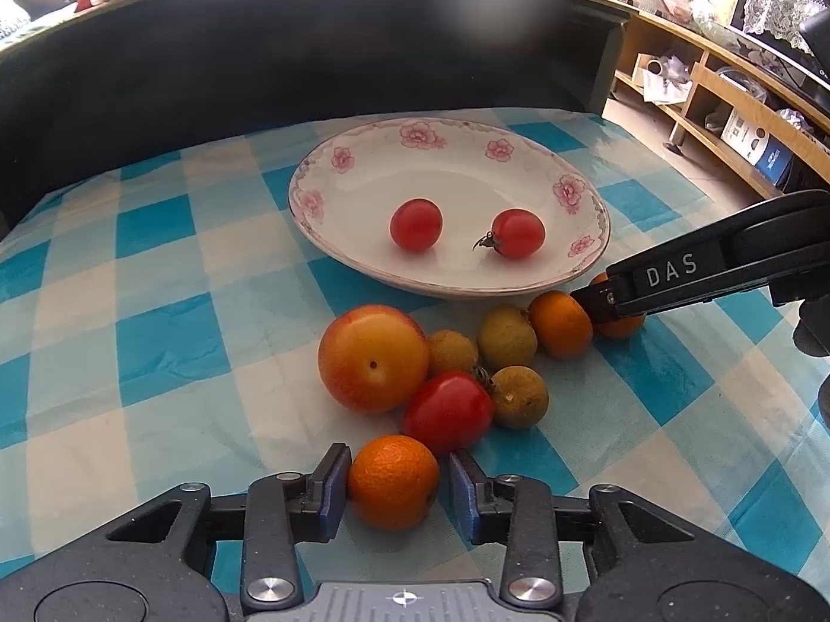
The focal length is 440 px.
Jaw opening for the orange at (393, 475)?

Just about 2.9 cm.

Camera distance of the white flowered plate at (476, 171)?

Roughly 29.0 cm.

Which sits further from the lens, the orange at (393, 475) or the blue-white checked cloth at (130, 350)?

The blue-white checked cloth.

